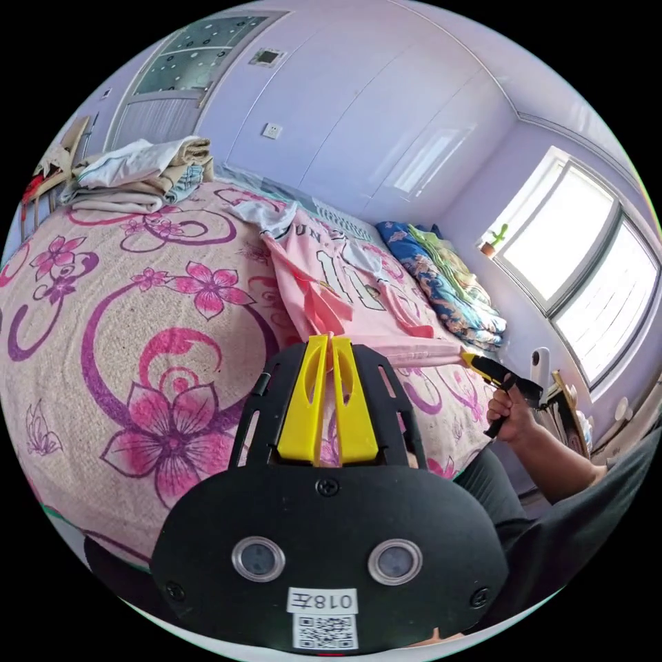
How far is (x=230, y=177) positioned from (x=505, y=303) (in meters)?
2.179

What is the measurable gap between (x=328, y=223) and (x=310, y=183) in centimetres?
67.1

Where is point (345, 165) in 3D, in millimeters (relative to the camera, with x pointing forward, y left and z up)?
(1252, -104, 1446)

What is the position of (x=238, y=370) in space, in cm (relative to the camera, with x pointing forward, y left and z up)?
(23.9, 12.5, -4.5)

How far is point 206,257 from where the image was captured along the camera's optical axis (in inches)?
13.52

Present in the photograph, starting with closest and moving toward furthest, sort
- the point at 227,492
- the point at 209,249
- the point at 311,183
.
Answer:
the point at 227,492
the point at 209,249
the point at 311,183

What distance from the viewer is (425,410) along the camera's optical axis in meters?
0.390

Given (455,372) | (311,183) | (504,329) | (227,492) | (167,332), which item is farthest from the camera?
(311,183)

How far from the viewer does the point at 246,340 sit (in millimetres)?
279

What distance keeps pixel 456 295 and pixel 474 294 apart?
24.8cm

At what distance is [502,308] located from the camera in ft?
4.053

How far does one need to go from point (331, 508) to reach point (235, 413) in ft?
0.644

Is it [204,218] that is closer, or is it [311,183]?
[204,218]

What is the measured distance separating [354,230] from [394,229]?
447mm

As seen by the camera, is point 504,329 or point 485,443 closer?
point 485,443

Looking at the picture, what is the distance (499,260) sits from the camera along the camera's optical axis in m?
1.319

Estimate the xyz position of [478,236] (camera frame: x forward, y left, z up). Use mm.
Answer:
(1431, -1425, 981)

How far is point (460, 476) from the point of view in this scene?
1.315 ft

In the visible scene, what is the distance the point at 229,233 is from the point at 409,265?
1149 millimetres

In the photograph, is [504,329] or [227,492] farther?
[504,329]

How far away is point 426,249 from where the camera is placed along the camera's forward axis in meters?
1.292

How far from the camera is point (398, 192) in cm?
152.1

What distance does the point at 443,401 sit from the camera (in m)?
0.455
